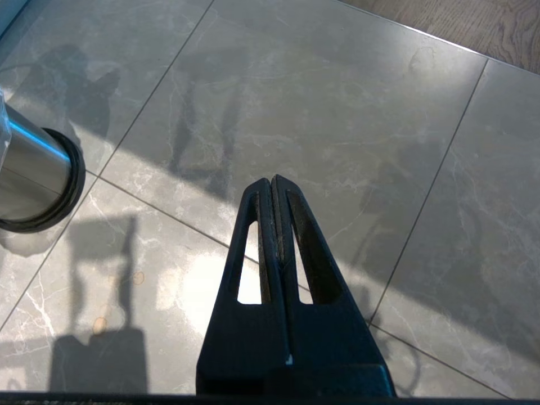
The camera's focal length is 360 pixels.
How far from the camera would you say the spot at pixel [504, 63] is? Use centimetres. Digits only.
75.5

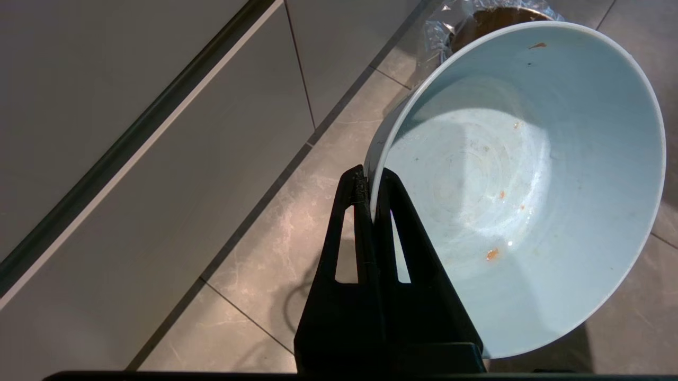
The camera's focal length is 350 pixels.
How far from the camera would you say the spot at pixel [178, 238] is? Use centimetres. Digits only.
43.8

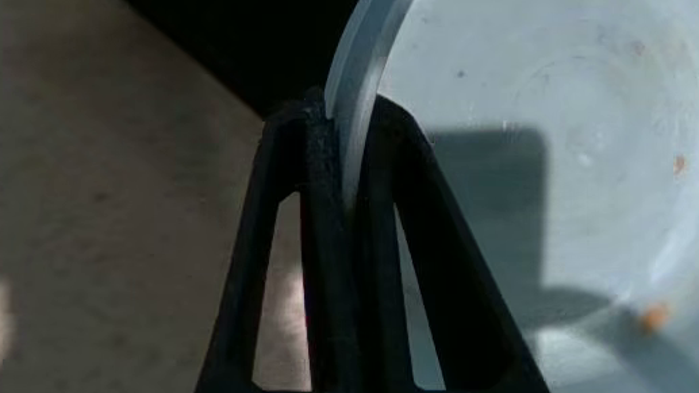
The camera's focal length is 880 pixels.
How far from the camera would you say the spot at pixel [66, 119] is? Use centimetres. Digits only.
23.3

